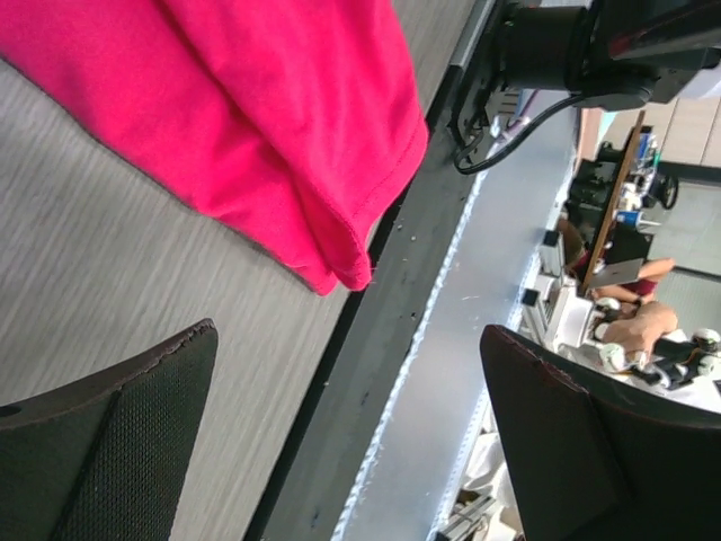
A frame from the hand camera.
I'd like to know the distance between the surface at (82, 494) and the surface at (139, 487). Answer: Roughly 0.022 metres.
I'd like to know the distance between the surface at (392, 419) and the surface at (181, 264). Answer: Roughly 0.291 metres.
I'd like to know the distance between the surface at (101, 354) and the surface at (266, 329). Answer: Roughly 0.087 metres.
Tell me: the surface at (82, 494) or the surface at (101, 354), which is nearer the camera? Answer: The surface at (82, 494).
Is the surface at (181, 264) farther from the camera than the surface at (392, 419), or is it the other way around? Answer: The surface at (392, 419).
